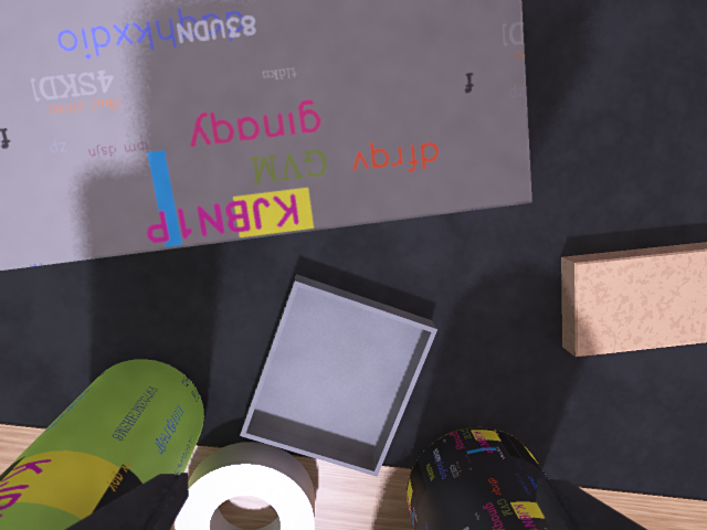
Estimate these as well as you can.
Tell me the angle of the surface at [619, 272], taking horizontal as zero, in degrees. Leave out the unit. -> 0
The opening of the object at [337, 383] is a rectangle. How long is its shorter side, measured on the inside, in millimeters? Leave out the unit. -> 62
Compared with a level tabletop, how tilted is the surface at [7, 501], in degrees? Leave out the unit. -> 90
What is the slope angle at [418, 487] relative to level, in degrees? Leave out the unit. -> 90
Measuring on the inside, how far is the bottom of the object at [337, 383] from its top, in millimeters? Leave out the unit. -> 11
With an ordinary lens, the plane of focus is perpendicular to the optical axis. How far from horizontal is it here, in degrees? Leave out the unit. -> 12
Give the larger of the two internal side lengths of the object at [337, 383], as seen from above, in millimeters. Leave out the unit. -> 71
